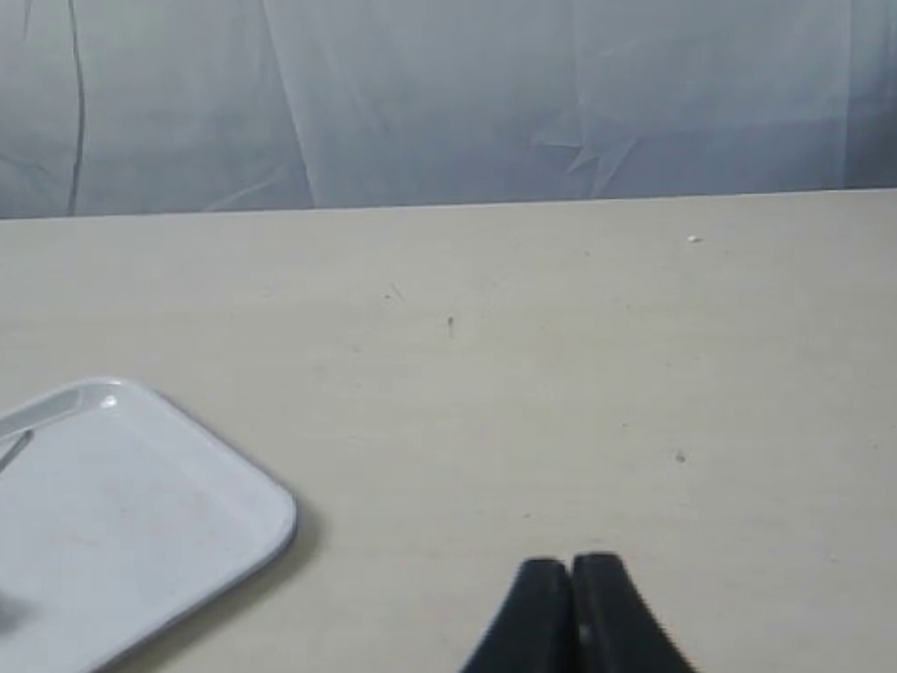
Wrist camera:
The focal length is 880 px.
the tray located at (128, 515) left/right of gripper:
Left.
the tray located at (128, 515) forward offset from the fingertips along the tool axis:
24.3 centimeters.
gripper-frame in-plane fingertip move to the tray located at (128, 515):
18.7 centimeters to the left; 11.5 centimeters down.
